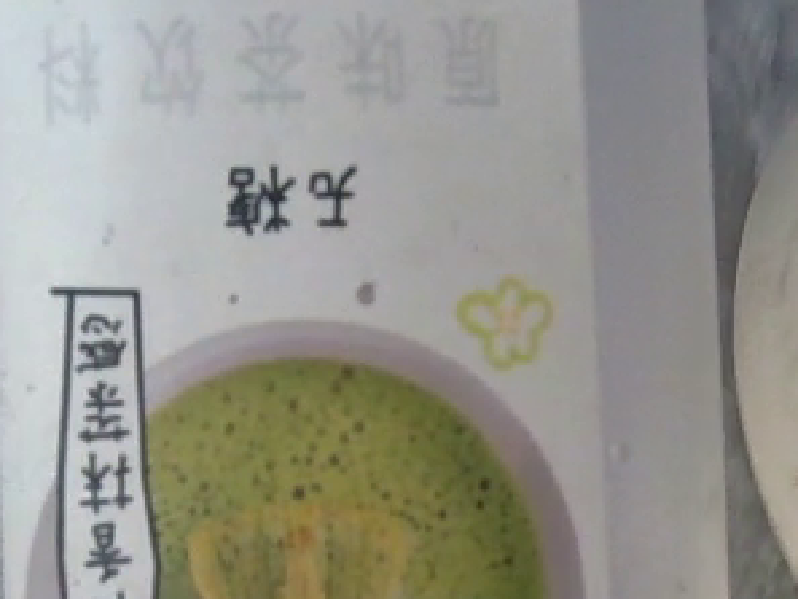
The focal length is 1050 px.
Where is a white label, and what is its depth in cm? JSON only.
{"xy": [286, 65], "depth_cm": 6.0}
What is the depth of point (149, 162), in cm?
6.0
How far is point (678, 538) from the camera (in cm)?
6.2
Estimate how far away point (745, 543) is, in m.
0.220
